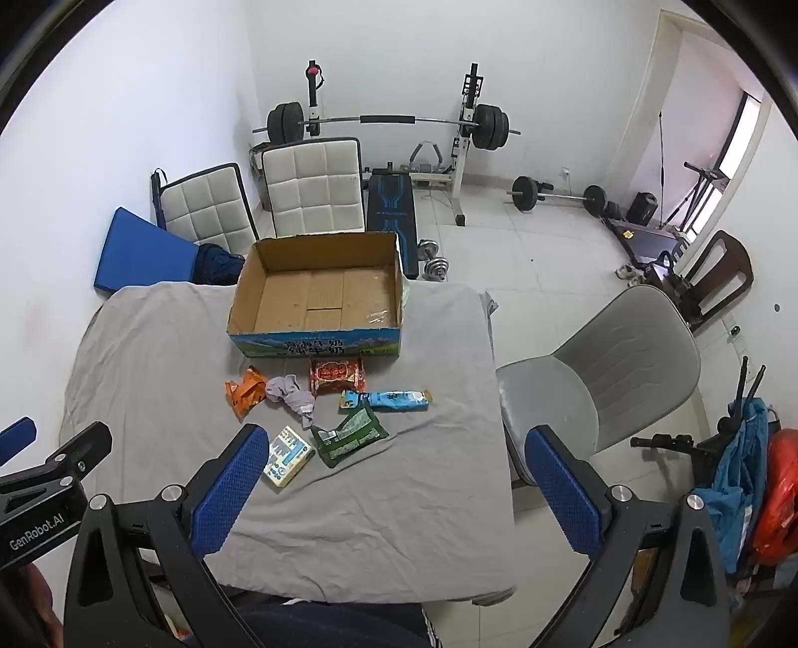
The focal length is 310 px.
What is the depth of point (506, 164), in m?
2.08
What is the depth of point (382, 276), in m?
0.71
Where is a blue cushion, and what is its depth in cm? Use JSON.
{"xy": [173, 255], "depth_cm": 89.6}
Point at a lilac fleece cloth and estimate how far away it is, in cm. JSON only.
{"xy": [284, 388], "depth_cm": 52.1}
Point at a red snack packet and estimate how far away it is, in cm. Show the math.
Location: (328, 374)
Edge pixels: (310, 378), (364, 373)
Apparent size = √((364 − 310)² + (378 − 373)²) = 54 px
True size ≈ 10.2 cm
Depth = focal length × true size / apparent size = 310 × 10.2 / 54 = 58.6 cm
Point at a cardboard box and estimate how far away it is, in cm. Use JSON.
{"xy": [308, 293], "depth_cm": 67.4}
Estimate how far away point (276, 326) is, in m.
0.62
